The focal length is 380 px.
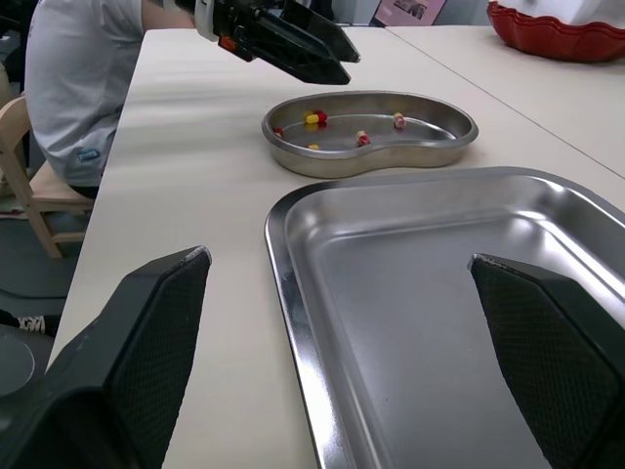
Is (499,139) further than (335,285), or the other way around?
(499,139)

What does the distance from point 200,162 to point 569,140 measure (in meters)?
0.346

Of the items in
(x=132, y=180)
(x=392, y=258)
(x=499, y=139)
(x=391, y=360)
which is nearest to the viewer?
(x=391, y=360)

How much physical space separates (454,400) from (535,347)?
10.1 centimetres

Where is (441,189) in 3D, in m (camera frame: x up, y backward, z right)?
(0.032, -0.253, 0.084)

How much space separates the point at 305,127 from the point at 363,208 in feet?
0.476

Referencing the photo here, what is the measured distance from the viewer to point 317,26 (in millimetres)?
315

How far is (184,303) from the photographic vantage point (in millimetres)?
79

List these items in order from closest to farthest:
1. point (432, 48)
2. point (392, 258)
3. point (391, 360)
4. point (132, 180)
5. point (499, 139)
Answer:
1. point (391, 360)
2. point (392, 258)
3. point (132, 180)
4. point (499, 139)
5. point (432, 48)

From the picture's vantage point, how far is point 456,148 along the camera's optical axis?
0.971 ft

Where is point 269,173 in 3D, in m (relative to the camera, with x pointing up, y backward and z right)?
(0.048, -0.291, -0.035)

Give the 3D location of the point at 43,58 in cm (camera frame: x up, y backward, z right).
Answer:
(38.1, -80.3, -57.6)

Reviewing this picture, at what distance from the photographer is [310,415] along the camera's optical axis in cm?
12.9

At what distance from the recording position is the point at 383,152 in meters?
0.285

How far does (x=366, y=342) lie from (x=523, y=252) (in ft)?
0.413

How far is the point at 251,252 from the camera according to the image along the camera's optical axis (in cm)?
22.3

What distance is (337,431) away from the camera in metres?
0.126

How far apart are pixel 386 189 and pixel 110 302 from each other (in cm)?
20.1

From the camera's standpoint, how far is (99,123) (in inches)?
34.12

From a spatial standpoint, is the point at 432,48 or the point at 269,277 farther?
the point at 432,48

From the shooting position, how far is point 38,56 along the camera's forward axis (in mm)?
803

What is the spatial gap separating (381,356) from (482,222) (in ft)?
0.435

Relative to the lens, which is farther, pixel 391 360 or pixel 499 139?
pixel 499 139
